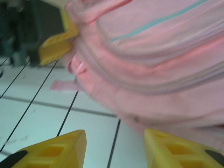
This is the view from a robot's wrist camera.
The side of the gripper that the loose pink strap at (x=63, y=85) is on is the left.
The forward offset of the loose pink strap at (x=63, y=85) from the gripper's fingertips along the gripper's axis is 0.201 m.
